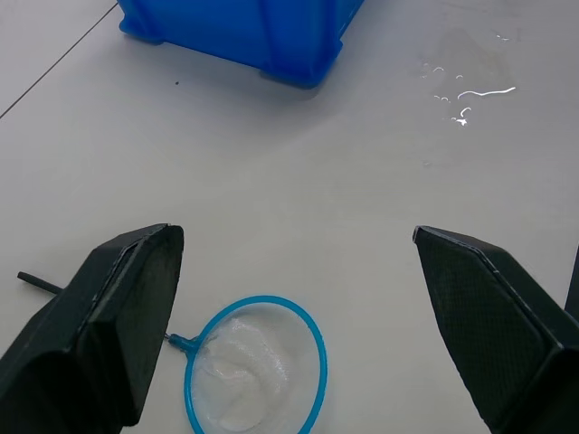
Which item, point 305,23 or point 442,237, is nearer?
point 442,237

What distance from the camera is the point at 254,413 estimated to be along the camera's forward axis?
156 millimetres

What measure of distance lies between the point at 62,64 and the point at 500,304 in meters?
0.395

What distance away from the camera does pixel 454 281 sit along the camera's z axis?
8.0cm

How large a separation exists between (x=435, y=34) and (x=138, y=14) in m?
0.228

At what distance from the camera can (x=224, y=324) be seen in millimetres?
176

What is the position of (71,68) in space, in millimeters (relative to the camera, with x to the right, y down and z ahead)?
(-197, -137, 325)

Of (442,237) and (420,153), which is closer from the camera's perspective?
(442,237)

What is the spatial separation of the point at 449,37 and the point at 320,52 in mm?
102

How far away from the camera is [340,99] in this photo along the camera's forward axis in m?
0.247

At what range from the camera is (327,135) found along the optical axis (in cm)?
23.3

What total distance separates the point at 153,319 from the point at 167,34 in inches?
11.01

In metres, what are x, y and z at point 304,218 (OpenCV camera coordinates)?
(0.010, 0.001, 0.202)

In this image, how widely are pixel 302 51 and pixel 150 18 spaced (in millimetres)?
137

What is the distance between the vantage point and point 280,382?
16.0 cm

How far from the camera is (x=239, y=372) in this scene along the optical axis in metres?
0.165

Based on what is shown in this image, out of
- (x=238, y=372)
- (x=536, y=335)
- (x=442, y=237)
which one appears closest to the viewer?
(x=536, y=335)

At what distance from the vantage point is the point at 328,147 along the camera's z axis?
0.748 feet

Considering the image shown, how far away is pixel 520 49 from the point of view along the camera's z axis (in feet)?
0.801

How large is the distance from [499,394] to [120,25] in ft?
1.169

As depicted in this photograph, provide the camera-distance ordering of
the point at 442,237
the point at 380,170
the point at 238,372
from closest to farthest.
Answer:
the point at 442,237 < the point at 238,372 < the point at 380,170

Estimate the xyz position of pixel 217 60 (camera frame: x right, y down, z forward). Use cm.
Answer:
(-5.7, -12.9, 29.2)

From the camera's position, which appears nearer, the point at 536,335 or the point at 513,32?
the point at 536,335
